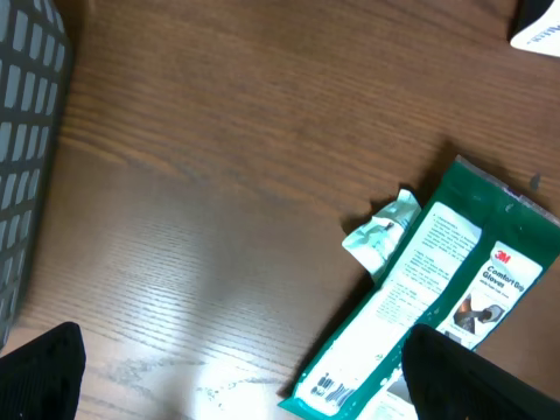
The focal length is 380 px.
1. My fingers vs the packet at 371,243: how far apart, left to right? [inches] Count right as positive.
4.9
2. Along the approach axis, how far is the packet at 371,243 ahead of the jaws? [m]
0.236
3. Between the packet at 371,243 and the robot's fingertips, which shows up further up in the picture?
the packet at 371,243
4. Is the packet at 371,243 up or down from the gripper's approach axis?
down
